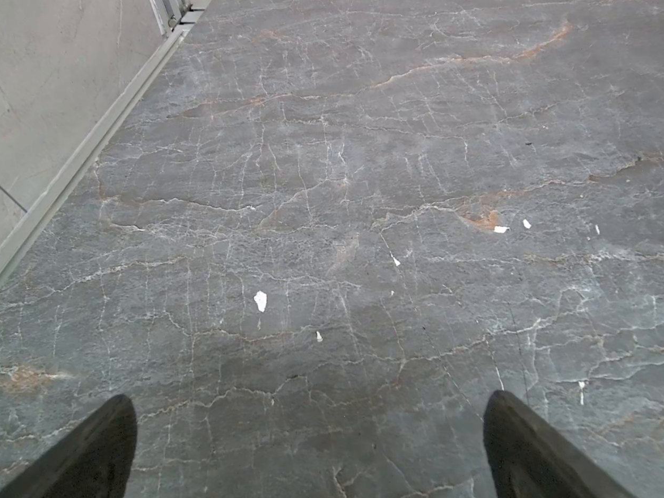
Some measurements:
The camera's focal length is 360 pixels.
the surface at (247, 237) z distance from camera (millimeters): 205
camera depth of the surface at (494, 454) (millimeters): 98
distance from camera to the surface at (303, 64) (millimeters): 300
Euclidean the surface at (499, 84)–the surface at (608, 57) (millimeters): 93
